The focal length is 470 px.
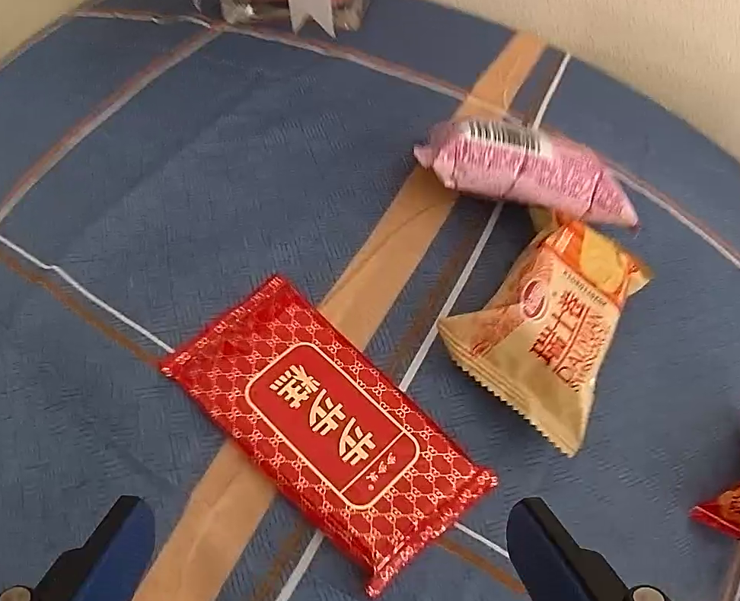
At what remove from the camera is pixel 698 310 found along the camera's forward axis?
0.686ft

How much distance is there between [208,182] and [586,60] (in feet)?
1.169

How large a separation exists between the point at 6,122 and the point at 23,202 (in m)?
0.107

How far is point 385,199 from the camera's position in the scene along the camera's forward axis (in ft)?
0.713

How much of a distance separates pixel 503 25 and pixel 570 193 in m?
0.253

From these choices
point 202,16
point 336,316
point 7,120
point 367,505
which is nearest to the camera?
point 367,505

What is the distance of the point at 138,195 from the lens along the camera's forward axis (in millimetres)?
207

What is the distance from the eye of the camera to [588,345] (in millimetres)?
153

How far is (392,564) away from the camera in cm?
13.3

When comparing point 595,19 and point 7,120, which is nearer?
point 7,120

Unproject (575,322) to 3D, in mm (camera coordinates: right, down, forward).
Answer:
(74, 6, 157)

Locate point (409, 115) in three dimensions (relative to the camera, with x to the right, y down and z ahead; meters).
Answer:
(0.024, -0.107, 0.253)

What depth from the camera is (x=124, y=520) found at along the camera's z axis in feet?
0.267

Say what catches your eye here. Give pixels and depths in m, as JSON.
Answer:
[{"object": "red packet", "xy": [326, 431], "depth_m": 0.152}]

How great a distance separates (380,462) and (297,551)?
0.041 m

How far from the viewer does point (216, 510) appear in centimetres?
14.1

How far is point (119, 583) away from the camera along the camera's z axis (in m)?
0.072
